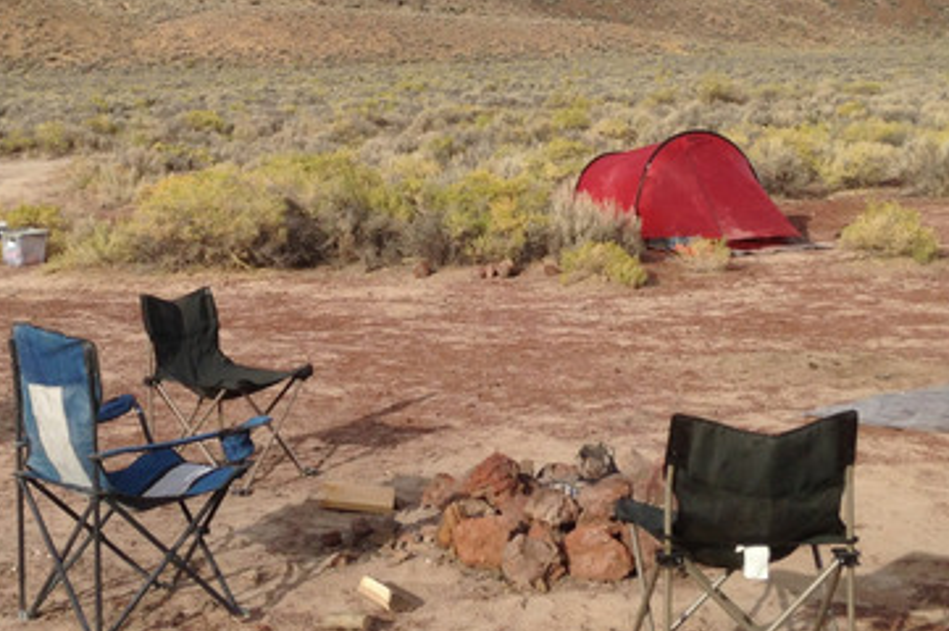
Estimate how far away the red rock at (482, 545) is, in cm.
585.2
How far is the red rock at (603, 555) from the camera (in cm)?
571.9
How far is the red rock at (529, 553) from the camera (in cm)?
566.8
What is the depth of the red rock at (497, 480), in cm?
618.4
